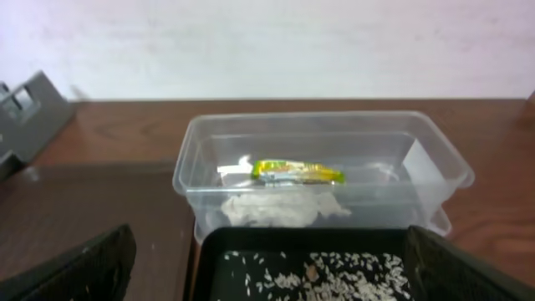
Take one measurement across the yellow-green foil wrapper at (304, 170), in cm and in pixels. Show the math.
True size ≈ 13.0 cm
Opposite edges: (252, 170), (340, 171)
Size in pixels = √((340 − 252)² + (171 − 170)²) = 88 px
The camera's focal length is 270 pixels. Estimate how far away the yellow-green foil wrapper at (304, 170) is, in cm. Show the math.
Distance from the camera = focal length × true size / size in pixels = 270 × 13.0 / 88 = 39.9 cm
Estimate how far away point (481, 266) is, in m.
0.065
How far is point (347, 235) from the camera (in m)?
0.314
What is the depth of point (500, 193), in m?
0.394
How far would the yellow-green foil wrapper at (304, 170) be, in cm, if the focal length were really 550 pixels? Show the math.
Distance from the camera = focal length × true size / size in pixels = 550 × 13.0 / 88 = 81.2 cm
